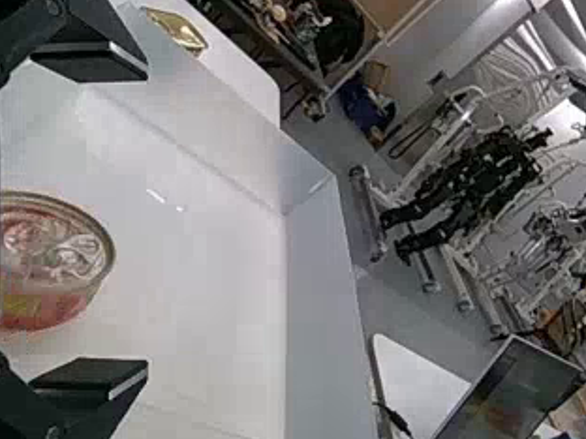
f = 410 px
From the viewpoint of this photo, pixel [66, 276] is 22 centimeters away.
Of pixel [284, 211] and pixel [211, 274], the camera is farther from pixel [284, 211].
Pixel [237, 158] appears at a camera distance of 48 centimeters.
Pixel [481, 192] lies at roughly 268 centimeters from the camera.
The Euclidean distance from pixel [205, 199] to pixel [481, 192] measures 265 centimeters.
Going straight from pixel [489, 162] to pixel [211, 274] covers 271 centimeters.
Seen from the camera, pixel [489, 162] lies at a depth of 264 centimeters.
